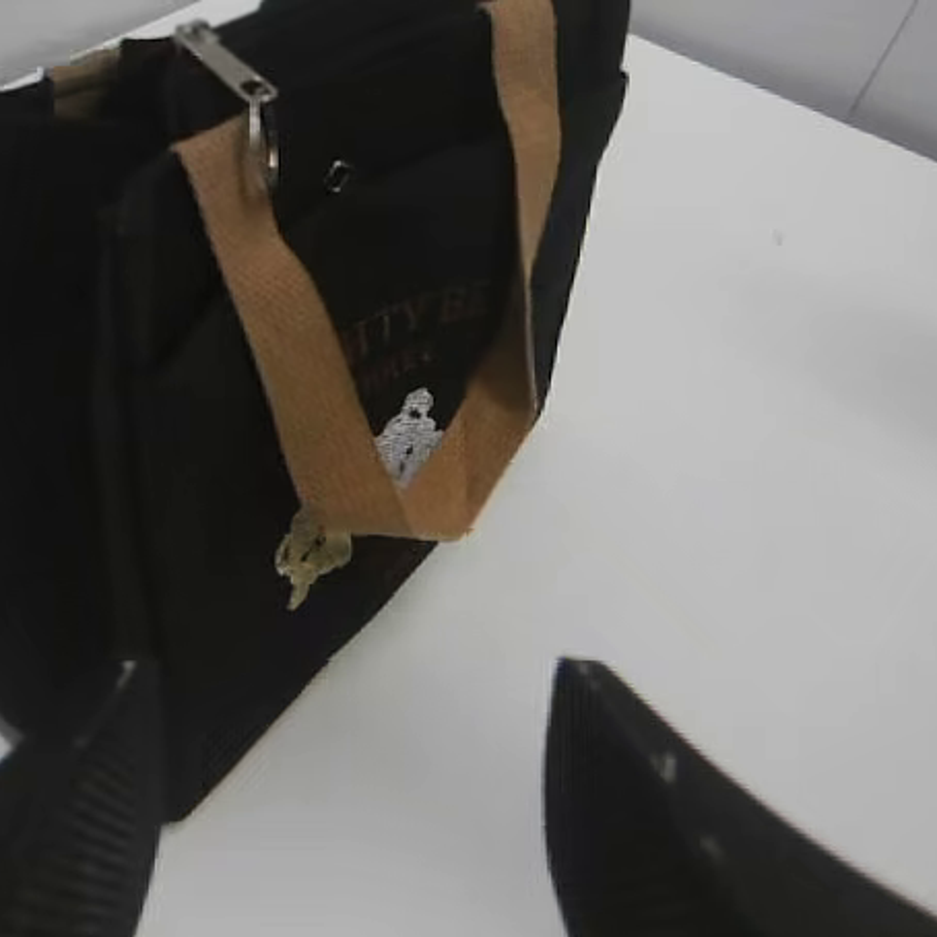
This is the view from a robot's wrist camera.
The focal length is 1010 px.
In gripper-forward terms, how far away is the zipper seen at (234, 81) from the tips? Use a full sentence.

Moving straight along its axis, the tool tip reaches the level of the zipper seen at (234, 81) after 11.1 cm.

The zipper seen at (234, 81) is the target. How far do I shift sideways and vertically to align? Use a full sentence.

In the wrist camera view, aligning the jaws with the zipper seen at (234, 81) takes a move of 2.3 cm left and 7.3 cm up.

